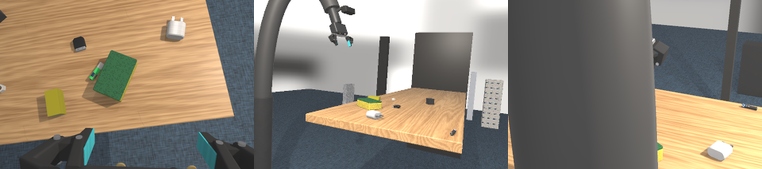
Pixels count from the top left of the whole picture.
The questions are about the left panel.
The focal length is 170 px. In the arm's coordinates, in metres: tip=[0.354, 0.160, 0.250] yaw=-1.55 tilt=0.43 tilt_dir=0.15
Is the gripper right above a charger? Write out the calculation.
Charger: at (176, 29)
Going straight down, the gripper lands at: (141, 124)
Offset right in the picture ≈ 0.081 m
Offset up in the picture ≈ 0.234 m
Picture right, in the arm's axes = (cos(yaw), sin(yaw)) = (cos(-1.55), sin(-1.55)) = (0.021, -1.000)
Picture up, in the arm's axes = (-sin(yaw), cos(yaw)) = (1.000, 0.021)
Move = offset right * picture right + offset up * picture up = 0.081 * (0.021, -1.000) + 0.234 * (1.000, 0.021) = (0.236, -0.076) m
New position = tip + move = (0.354, 0.160) + (0.236, -0.076) = (0.590, 0.084) m
Distance to move = sqrt(0.236^2 + (-0.076)^2) = 0.248 m
Lined up (within 0.02 m)? 0.248 >= 0.02, so no
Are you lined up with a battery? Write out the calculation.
Battery: at (96, 71)
Going straight down, the gripper lands at: (141, 124)
Offset right in the picture ≈ -0.114 m
Offset up in the picture ≈ 0.126 m
Picture right, in the arm's axes = (cos(yaw), sin(yaw)) = (cos(-1.55), sin(-1.55)) = (0.021, -1.000)
Picture up, in the arm's axes = (-sin(yaw), cos(yaw)) = (1.000, 0.021)
Move = offset right * picture right + offset up * picture up = -0.114 * (0.021, -1.000) + 0.126 * (1.000, 0.021) = (0.124, 0.117) m
New position = tip + move = (0.354, 0.160) + (0.124, 0.117) = (0.478, 0.277) m
Distance to move = sqrt(0.124^2 + 0.117^2) = 0.170 m
Lined up (within 0.02 m)? 0.170 >= 0.02, so no
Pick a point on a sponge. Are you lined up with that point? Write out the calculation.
Sponge: at (116, 76)
Going straight down, the gripper lands at: (141, 124)
Offset right in the picture ≈ -0.062 m
Offset up in the picture ≈ 0.110 m
Picture right, in the arm's axes = (cos(yaw), sin(yaw)) = (cos(-1.55), sin(-1.55)) = (0.021, -1.000)
Picture up, in the arm's axes = (-sin(yaw), cos(yaw)) = (1.000, 0.021)
Move = offset right * picture right + offset up * picture up = -0.062 * (0.021, -1.000) + 0.110 * (1.000, 0.021) = (0.109, 0.064) m
New position = tip + move = (0.354, 0.160) + (0.109, 0.064) = (0.463, 0.224) m
Distance to move = sqrt(0.109^2 + 0.064^2) = 0.126 m
Lined up (within 0.02 m)? 0.126 >= 0.02, so no
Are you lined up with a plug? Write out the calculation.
Plug: at (79, 44)
Going straight down, the gripper lands at: (141, 124)
Offset right in the picture ≈ -0.167 m
Offset up in the picture ≈ 0.202 m
Picture right, in the arm's axes = (cos(yaw), sin(yaw)) = (cos(-1.55), sin(-1.55)) = (0.021, -1.000)
Picture up, in the arm's axes = (-sin(yaw), cos(yaw)) = (1.000, 0.021)
Move = offset right * picture right + offset up * picture up = -0.167 * (0.021, -1.000) + 0.202 * (1.000, 0.021) = (0.198, 0.171) m
New position = tip + move = (0.354, 0.160) + (0.198, 0.171) = (0.552, 0.331) m
Distance to move = sqrt(0.198^2 + 0.171^2) = 0.262 m
Lined up (within 0.02 m)? 0.262 >= 0.02, so no
